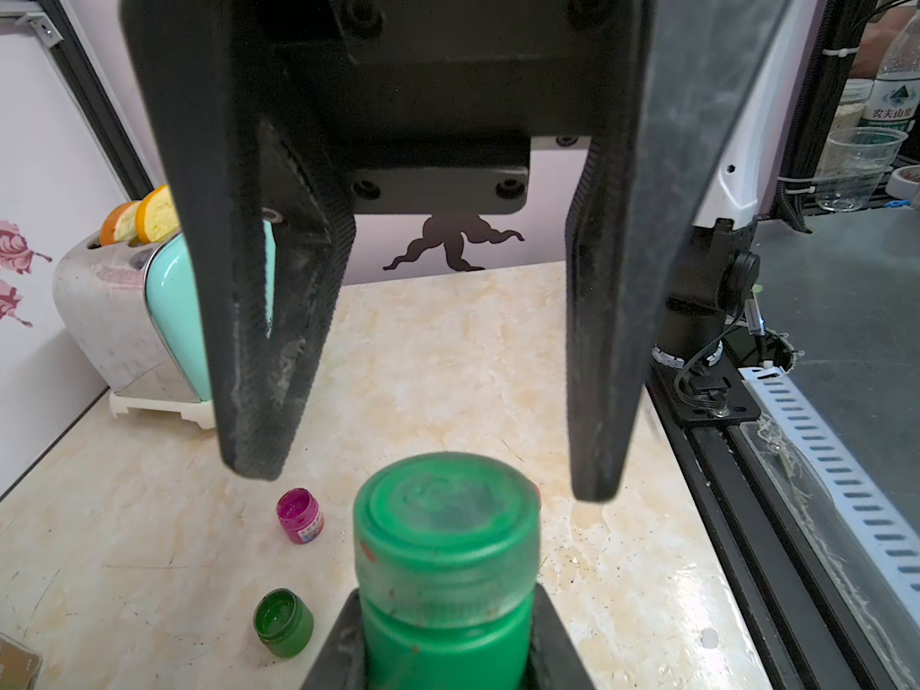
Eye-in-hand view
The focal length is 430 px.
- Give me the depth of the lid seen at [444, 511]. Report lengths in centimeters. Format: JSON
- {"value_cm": 7.2}
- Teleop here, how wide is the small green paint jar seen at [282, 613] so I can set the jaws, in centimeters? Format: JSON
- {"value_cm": 4.3}
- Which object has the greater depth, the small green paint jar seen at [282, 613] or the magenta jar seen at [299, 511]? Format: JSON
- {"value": "magenta jar"}
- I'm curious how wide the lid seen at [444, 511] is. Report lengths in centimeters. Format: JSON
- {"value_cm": 3.0}
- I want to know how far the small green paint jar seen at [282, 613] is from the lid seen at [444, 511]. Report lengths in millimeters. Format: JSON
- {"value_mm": 298}
